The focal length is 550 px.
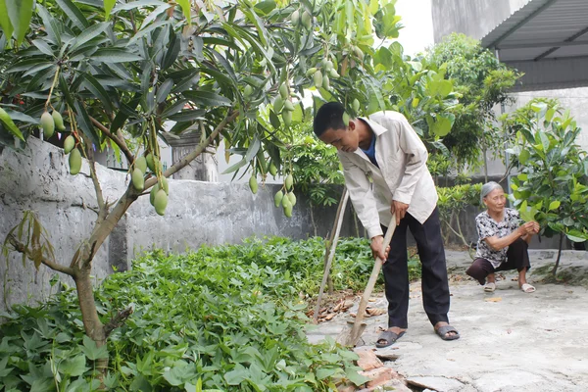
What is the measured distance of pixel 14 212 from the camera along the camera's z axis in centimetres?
265

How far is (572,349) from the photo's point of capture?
104 inches

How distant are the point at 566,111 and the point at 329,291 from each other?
96.2 inches

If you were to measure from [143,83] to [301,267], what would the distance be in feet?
12.2

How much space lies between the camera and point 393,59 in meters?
2.97

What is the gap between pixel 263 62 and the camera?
7.77 feet

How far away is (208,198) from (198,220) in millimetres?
311

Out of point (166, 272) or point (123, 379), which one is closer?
point (123, 379)

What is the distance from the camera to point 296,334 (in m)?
2.74

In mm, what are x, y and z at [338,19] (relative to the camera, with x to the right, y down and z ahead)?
(172, -683, 2111)

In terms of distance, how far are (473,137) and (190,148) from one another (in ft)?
12.4

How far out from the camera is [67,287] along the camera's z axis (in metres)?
3.20

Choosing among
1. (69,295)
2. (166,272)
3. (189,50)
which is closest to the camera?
(189,50)

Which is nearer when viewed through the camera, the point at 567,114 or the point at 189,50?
the point at 189,50

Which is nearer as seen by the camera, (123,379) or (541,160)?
(123,379)

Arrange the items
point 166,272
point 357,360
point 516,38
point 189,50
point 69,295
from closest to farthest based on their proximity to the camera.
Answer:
point 189,50 → point 357,360 → point 69,295 → point 166,272 → point 516,38

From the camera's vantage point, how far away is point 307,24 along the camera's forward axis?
206 centimetres

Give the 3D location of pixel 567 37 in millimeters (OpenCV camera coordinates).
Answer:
(3941, -2277, 7867)

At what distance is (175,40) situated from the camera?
1775mm

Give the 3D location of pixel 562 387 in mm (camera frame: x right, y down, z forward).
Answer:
(1031, 737, 2104)

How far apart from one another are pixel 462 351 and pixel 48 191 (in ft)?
7.85

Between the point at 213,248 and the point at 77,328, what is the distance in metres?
3.18

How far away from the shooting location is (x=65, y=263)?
10.8 ft
